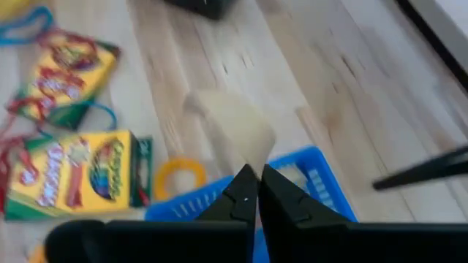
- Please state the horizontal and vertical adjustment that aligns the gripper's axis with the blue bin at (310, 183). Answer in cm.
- Shift 6.2 centimetres right and 6.8 centimetres down.
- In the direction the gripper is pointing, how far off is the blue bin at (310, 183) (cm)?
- That'd be 9.9 centimetres.
